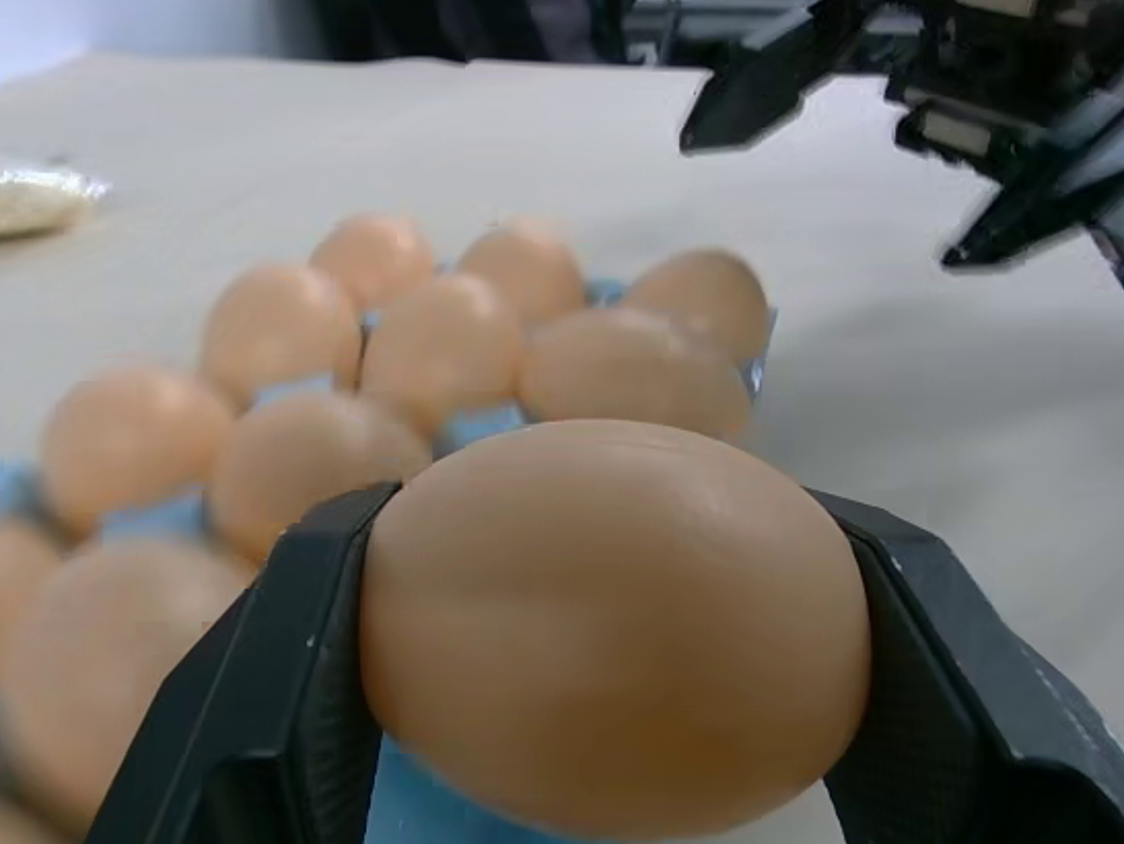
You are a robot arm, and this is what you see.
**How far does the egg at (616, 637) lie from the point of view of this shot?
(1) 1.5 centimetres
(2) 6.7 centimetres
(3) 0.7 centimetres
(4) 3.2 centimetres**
(2)

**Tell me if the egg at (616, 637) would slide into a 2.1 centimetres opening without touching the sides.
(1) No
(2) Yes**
(1)

